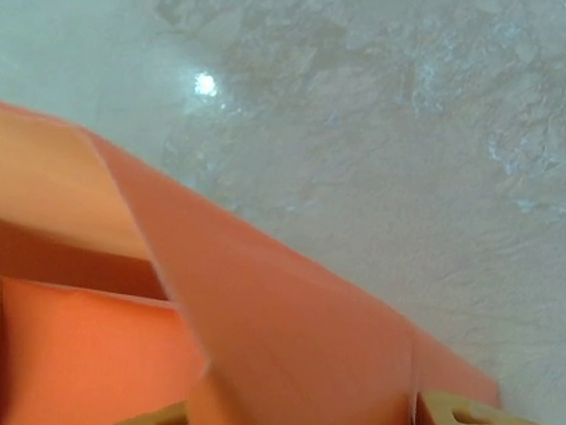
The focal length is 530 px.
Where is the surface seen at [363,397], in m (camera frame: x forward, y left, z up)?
(0.078, -0.012, -0.028)

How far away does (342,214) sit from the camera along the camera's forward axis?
0.261 metres

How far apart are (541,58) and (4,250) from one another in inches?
8.98

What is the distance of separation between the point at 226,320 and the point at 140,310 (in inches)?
2.43

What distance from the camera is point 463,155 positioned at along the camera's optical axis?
0.240 m

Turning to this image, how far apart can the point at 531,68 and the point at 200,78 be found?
0.192m

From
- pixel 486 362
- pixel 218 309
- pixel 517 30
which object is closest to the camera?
pixel 218 309

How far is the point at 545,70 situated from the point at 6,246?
0.737 feet

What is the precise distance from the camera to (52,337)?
0.401 ft

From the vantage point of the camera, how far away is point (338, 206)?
26.3cm

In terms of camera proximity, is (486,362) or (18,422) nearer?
(18,422)

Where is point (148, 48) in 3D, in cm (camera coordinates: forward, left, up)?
(36.3, 8.9, 11.0)

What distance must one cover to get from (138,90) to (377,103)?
0.170m

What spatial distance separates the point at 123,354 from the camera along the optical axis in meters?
0.117

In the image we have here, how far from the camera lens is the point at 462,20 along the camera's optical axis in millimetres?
259

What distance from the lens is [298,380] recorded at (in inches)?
2.69

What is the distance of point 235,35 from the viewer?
1.080 ft

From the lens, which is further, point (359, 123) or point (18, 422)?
point (359, 123)

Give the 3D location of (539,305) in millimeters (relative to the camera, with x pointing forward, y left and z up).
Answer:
(207, -106, -38)

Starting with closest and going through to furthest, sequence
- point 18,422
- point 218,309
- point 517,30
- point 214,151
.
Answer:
1. point 218,309
2. point 18,422
3. point 517,30
4. point 214,151

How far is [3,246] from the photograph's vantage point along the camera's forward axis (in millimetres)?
129

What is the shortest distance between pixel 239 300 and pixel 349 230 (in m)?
0.193

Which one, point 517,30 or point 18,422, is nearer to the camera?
point 18,422
